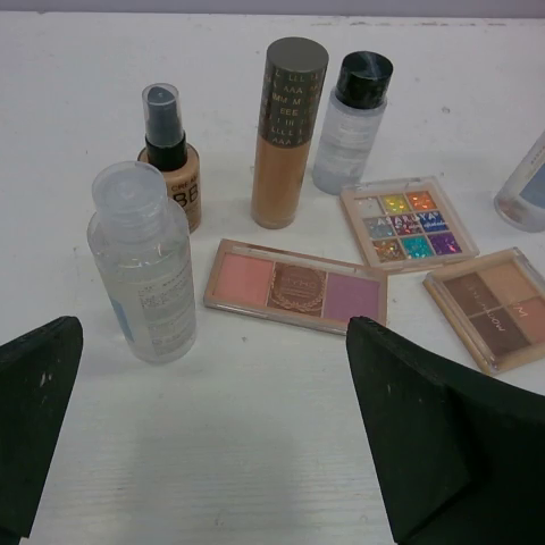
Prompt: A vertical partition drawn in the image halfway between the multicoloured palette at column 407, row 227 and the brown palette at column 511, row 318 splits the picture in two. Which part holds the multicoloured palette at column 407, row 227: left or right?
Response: left

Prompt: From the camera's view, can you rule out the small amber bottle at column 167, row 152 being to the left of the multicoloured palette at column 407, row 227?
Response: no

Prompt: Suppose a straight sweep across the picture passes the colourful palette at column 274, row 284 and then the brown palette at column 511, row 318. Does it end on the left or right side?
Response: right

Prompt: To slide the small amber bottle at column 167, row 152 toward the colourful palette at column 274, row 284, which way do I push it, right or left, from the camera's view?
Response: right

